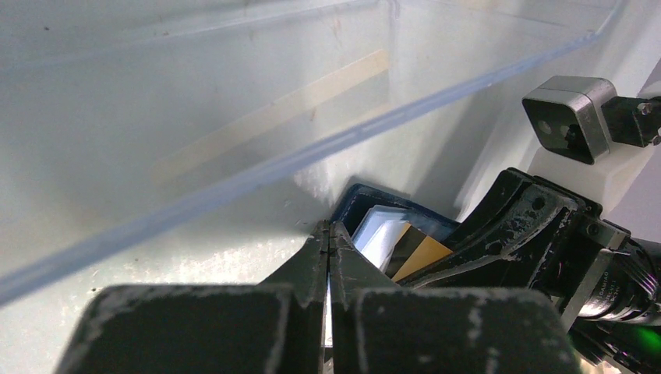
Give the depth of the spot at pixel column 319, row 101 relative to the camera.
4.5 inches
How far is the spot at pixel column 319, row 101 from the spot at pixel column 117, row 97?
2.3 inches
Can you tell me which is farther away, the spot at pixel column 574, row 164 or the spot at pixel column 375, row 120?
the spot at pixel column 574, row 164
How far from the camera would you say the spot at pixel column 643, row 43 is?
13.8 inches
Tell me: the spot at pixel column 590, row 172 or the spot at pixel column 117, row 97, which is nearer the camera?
the spot at pixel column 117, row 97
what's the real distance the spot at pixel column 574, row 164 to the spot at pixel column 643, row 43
11.1 inches
